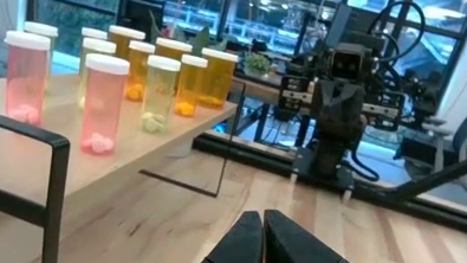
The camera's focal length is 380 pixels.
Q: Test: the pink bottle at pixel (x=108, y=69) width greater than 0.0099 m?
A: Yes
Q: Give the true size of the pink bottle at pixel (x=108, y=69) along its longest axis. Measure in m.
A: 0.064 m
